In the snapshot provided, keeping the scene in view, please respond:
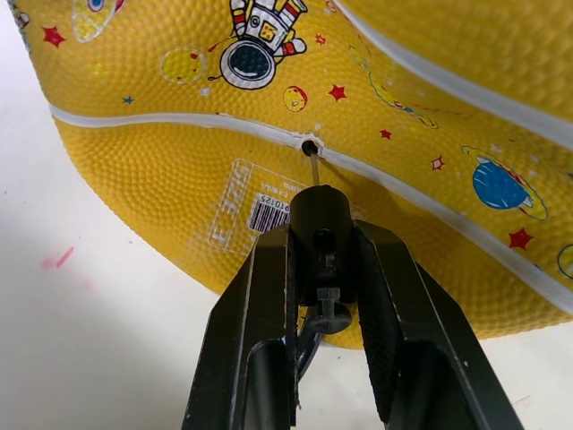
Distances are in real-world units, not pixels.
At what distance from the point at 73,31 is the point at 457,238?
116 mm

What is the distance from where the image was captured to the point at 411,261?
0.253 feet

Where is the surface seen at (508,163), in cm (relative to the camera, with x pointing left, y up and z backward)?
(-5.4, 1.2, -8.5)

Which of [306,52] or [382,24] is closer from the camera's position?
[382,24]

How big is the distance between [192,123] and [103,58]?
3.3 centimetres

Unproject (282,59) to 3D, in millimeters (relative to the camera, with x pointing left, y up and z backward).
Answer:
(1, 45, -103)

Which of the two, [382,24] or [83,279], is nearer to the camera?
[382,24]

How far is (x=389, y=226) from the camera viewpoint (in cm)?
11.1

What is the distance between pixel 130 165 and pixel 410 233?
9.4 cm

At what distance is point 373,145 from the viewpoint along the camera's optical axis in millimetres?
107

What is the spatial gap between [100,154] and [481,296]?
0.408ft

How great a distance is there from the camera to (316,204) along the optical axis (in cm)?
10.0

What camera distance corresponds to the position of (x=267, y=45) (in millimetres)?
100

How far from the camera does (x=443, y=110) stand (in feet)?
0.252

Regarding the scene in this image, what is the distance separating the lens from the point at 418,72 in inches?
2.64

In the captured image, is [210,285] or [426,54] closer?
[426,54]

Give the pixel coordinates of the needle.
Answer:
(313, 167)

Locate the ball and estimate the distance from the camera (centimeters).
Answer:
(180, 171), 12.2 centimeters

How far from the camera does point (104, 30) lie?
0.088m
